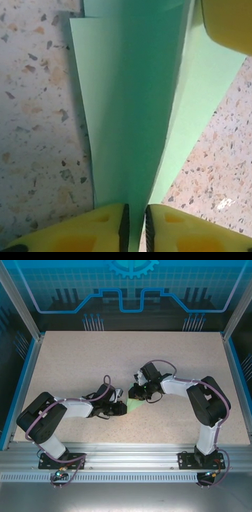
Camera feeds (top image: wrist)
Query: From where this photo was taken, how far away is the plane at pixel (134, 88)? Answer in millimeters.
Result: ~86mm
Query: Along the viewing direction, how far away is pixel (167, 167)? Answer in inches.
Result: ~4.3in
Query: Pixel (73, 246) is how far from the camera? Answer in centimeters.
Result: ~7.1cm
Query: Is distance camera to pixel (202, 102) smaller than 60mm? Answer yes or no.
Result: no
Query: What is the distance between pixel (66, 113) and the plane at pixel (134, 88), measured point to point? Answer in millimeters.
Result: ~22mm
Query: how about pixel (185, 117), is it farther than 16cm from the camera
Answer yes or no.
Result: no
